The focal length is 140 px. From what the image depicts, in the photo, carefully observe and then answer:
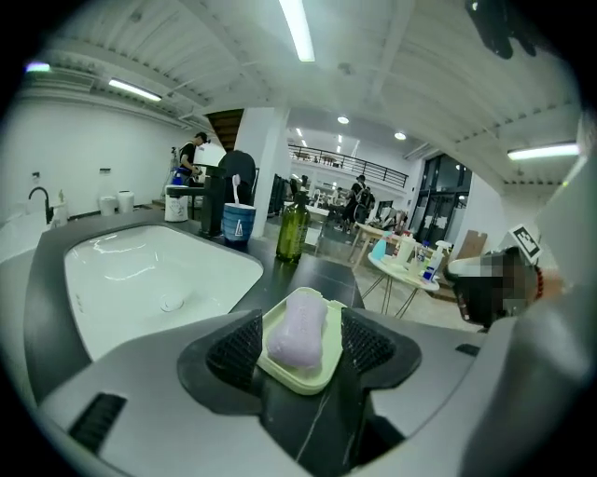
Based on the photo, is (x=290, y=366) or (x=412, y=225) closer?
(x=290, y=366)

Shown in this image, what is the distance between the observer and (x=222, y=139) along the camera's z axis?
10.647 feet

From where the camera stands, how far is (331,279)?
28.3 centimetres

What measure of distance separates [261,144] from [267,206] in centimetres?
125.0

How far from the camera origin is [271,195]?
3019 mm

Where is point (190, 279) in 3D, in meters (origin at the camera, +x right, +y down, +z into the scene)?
(-0.167, 0.061, 0.176)

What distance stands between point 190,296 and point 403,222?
7.129m

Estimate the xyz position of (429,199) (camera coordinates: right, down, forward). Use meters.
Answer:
(5.353, -1.681, 4.546)

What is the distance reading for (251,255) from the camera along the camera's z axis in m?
0.292

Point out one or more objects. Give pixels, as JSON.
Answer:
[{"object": "pale green soap dish", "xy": [305, 384]}]

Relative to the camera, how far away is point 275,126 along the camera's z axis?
6.667 feet

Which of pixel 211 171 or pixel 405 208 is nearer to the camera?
pixel 211 171

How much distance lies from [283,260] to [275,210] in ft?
10.598

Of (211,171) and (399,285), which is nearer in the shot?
(211,171)

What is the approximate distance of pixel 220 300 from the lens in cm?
15.9

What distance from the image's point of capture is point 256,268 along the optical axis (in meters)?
0.254

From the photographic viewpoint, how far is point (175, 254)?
22.3cm

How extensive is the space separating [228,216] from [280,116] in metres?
2.714
